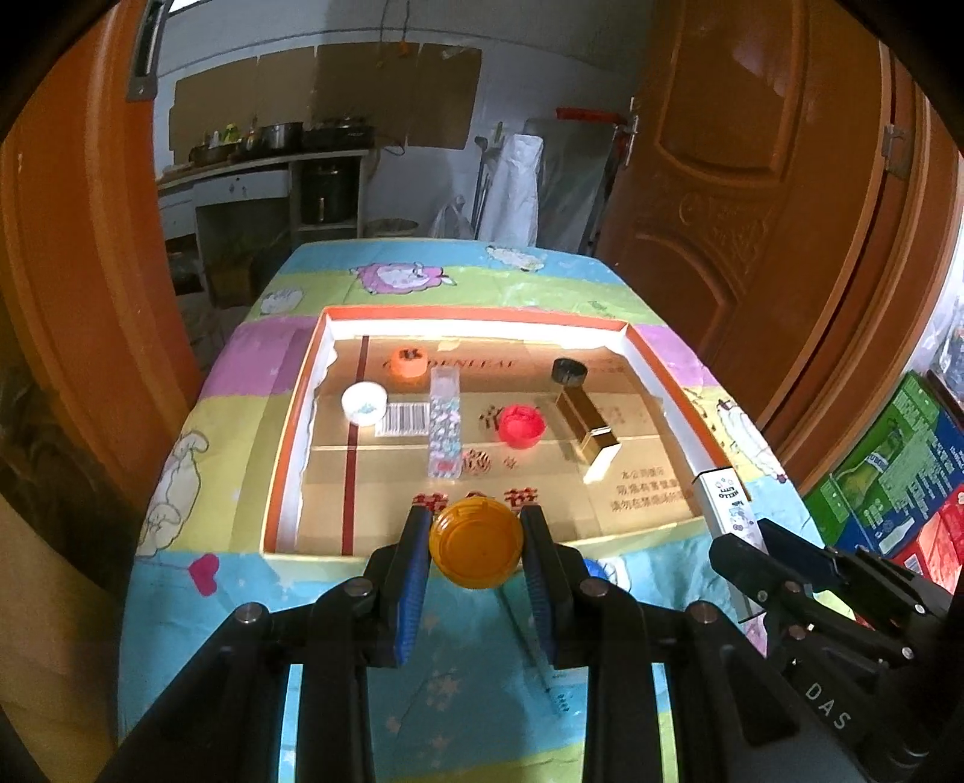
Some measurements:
<question>In the photo, is the white cap located at (364, 403) further right or further left than the red cap located at (520, 424)?</question>
<answer>Left.</answer>
<question>In terms of the image's left and right, which way does the white cap located at (364, 403) go to reach the black cap located at (570, 371)?</question>
<answer>Right.</answer>
<question>Is the white cap located at (364, 403) under 3 in across? Write 1 for yes and 0 for no.</question>
<answer>1</answer>
<question>If a person carried the orange round lid to the red cap located at (520, 424), would they be moving it farther from the camera or closer to the camera?</question>
<answer>Farther.</answer>
<question>Is the width of the red cap located at (520, 424) larger than 2 in? Write 1 for yes and 0 for no.</question>
<answer>0</answer>
<question>Which way across the photo must the shallow cardboard tray located at (289, 434) be dragged so that it reaches the orange round lid? Answer right or left.</question>
<answer>Right.</answer>
